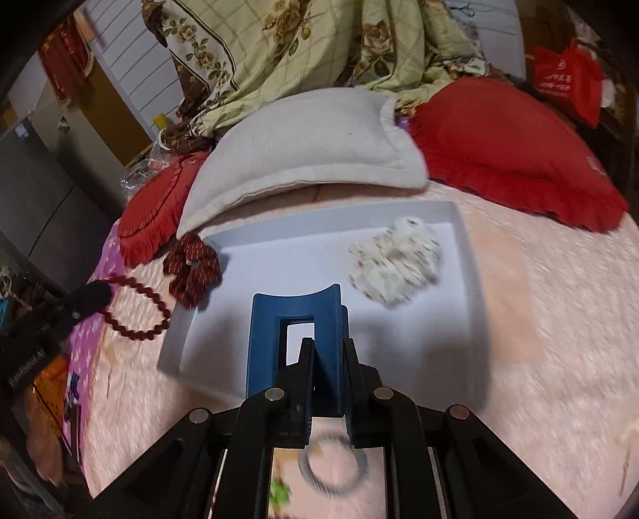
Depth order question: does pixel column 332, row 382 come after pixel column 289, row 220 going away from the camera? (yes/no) No
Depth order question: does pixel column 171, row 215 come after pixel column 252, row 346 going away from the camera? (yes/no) Yes
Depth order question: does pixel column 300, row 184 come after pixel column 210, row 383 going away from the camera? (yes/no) Yes
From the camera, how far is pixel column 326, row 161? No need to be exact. 28 centimeters
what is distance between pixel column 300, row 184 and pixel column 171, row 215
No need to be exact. 29 centimeters
